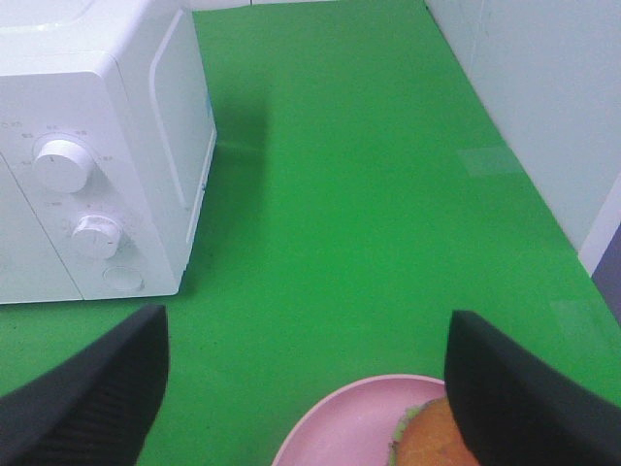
range the pale tiled wall @ x=524, y=107 to the burger @ x=432, y=442 (m) = 0.45
closer to camera (the pink plate @ x=340, y=428 vs the burger @ x=432, y=442) = burger
3D distance between the pink plate @ x=340, y=428 and the surface at x=255, y=364 (m) = 0.10
the surface at x=601, y=58 ↔ the surface at x=561, y=239 distance (m) = 0.18
true distance the surface at x=561, y=302 to the surface at x=553, y=199 (m) = 0.15
the surface at x=561, y=239 observed depth (m) = 0.50
the pale tiled wall @ x=524, y=107 distance to camera (m) = 0.60
